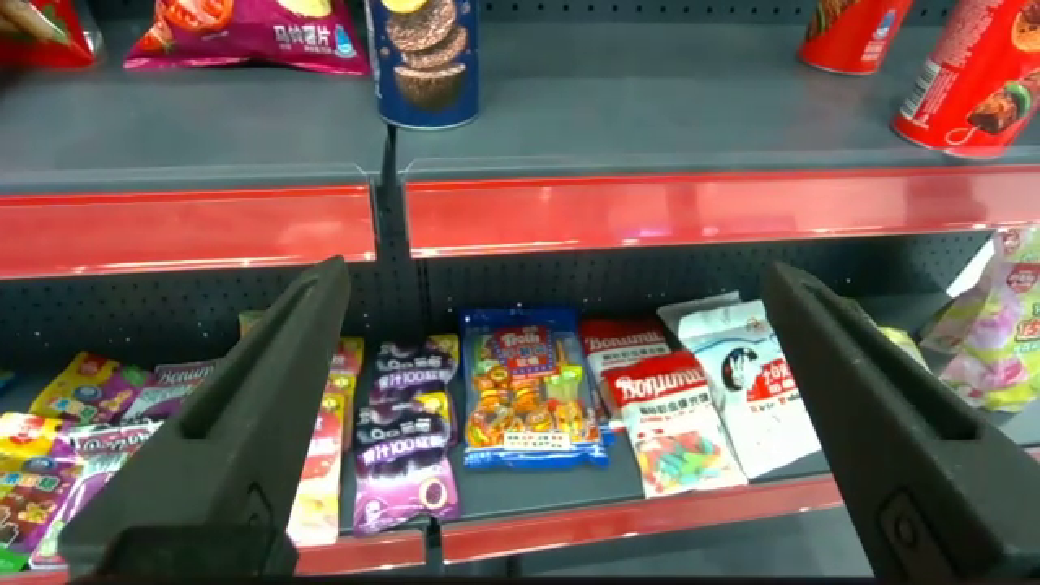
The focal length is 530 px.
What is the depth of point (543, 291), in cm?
75.0
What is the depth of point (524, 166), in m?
0.283
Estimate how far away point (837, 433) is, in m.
0.098
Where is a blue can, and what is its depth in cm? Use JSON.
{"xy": [420, 30], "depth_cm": 28.6}
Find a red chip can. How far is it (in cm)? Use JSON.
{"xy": [969, 106], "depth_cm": 31.6}
